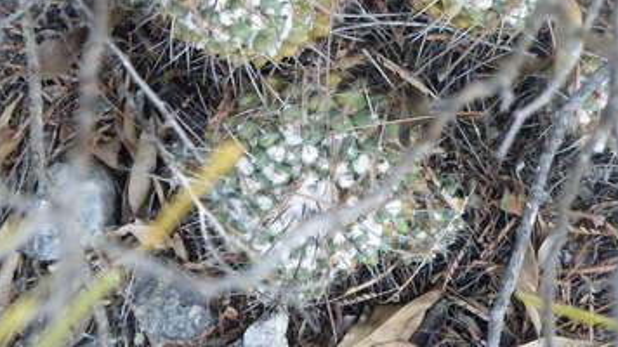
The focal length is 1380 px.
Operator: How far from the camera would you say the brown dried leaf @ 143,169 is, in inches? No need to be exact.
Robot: About 24 in.
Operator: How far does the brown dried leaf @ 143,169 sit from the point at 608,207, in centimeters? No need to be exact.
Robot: Roughly 21 cm.
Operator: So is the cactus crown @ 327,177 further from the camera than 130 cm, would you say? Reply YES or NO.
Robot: NO
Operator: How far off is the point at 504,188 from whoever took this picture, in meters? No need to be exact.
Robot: The point at 504,188 sits about 0.61 m away.
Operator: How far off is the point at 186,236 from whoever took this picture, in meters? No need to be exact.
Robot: Maybe 0.60 m.
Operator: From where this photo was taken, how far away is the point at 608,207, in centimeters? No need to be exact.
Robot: 62 cm.
